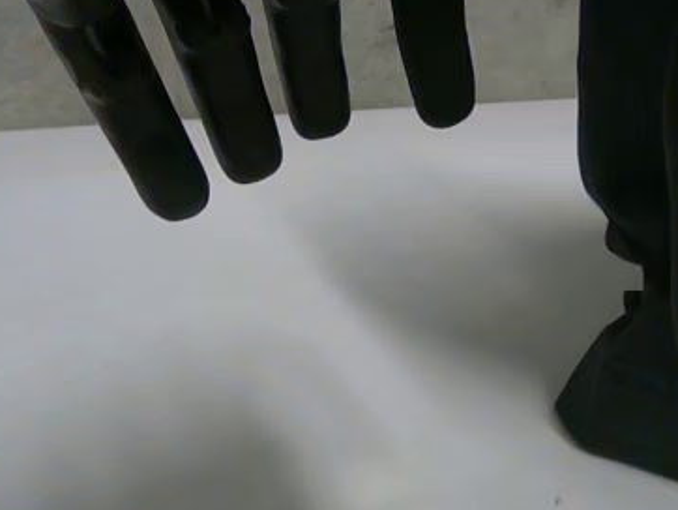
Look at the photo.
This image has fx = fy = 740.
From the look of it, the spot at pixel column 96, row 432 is 0.267 metres from the camera.
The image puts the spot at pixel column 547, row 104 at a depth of 0.794 metres.
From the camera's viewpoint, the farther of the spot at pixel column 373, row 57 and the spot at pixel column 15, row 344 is the spot at pixel column 373, row 57.
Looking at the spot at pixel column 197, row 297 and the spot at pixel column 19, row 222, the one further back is the spot at pixel column 19, row 222.
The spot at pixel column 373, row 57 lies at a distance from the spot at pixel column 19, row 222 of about 0.417 metres.
